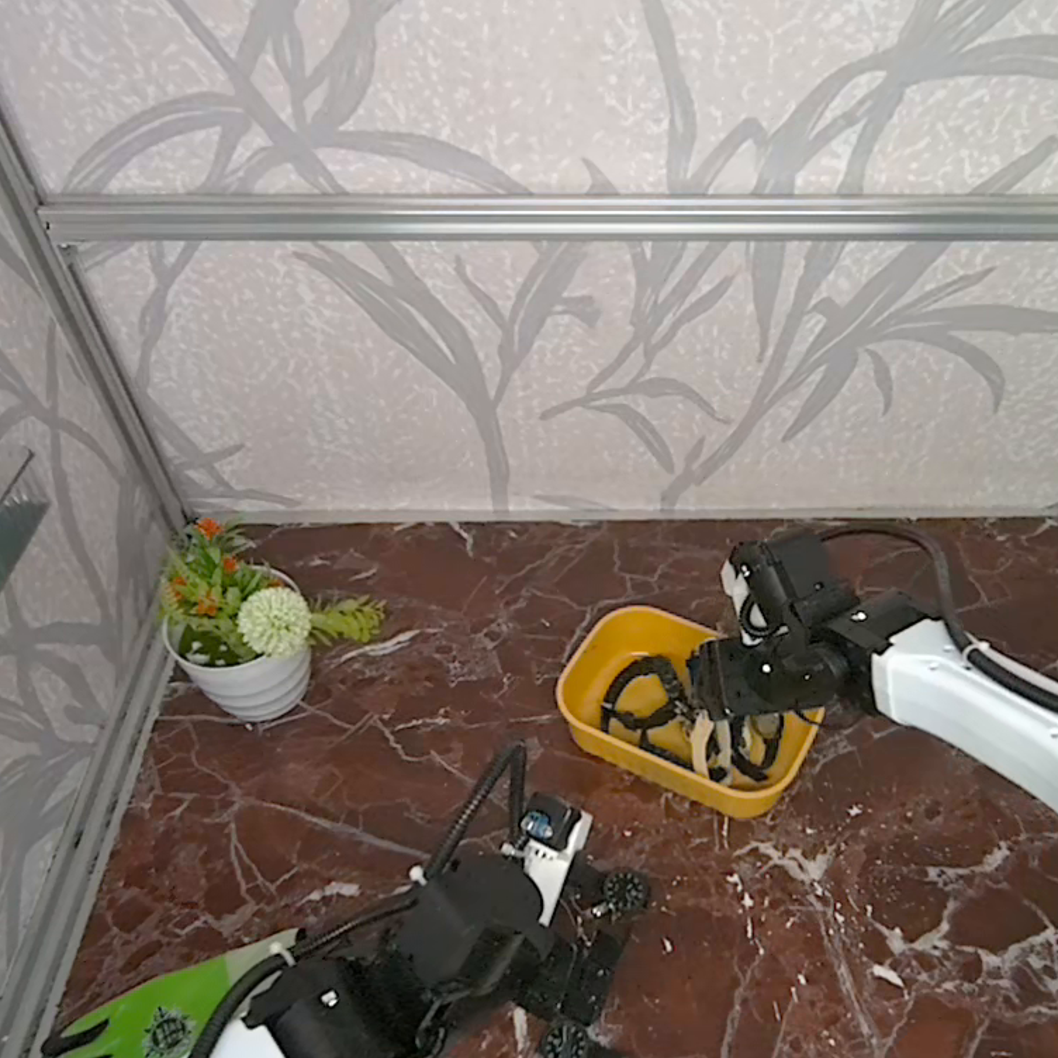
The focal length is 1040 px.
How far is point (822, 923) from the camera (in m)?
0.918
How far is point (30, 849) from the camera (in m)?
0.983
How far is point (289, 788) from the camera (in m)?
1.008
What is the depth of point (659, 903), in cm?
92.7
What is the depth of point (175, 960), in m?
0.898
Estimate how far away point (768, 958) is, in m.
0.899
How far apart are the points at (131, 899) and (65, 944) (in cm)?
6.6
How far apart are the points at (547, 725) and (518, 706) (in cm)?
3.9
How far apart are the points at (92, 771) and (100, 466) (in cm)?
32.6
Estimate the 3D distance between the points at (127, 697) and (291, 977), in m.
0.668
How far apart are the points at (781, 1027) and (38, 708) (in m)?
0.755
